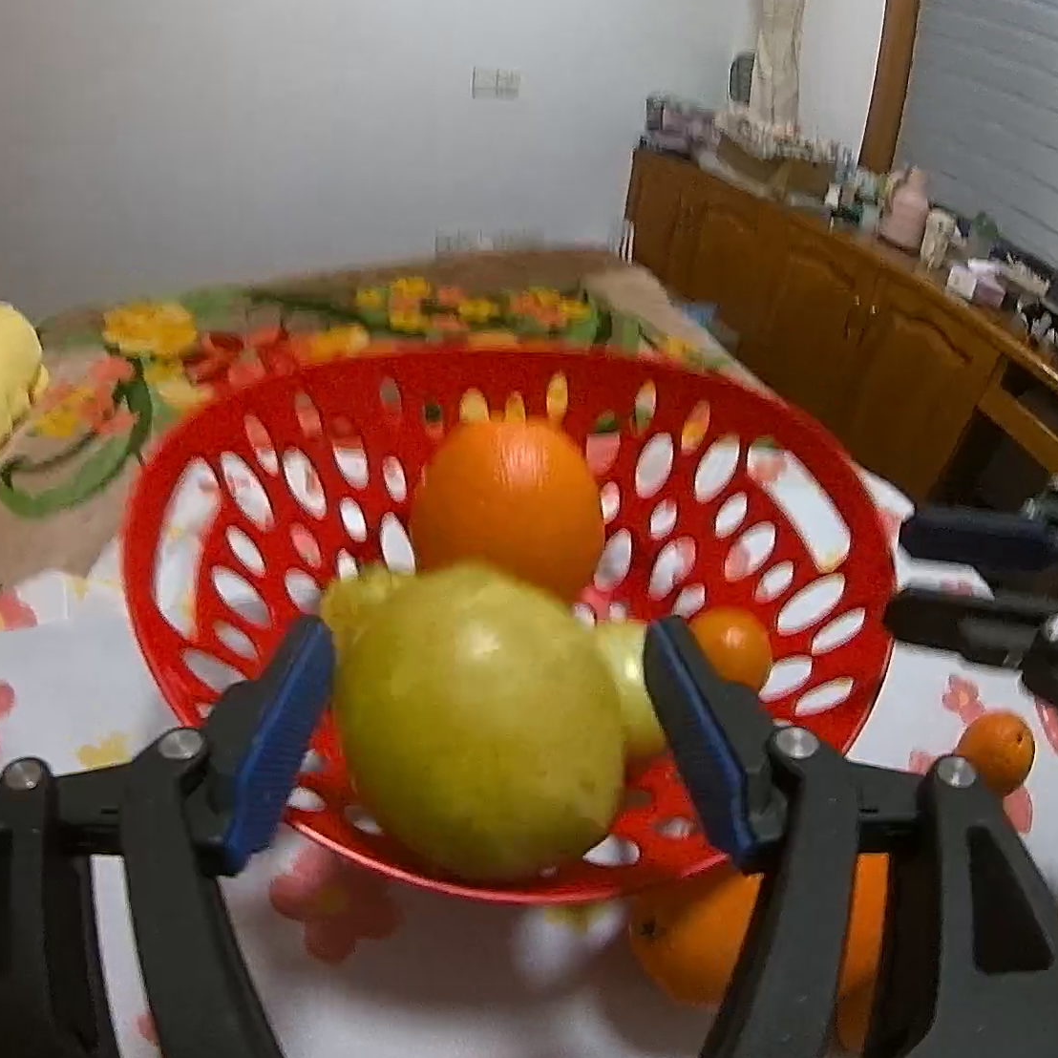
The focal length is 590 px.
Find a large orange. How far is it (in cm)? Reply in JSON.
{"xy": [511, 497], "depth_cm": 21.4}
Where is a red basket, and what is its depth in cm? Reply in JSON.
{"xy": [315, 457], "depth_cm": 24.1}
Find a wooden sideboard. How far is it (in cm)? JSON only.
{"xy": [915, 375], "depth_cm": 114.6}
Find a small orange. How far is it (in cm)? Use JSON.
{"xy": [729, 634], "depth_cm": 17.4}
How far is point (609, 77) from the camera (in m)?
1.781
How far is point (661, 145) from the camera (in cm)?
188.5
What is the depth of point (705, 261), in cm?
180.6
